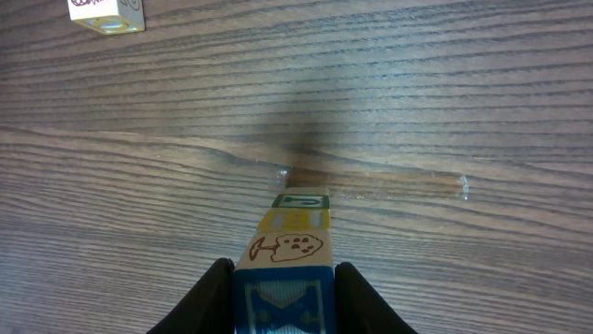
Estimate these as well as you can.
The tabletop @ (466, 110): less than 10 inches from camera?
Yes

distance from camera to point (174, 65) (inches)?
8.1

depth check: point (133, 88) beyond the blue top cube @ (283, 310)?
Yes

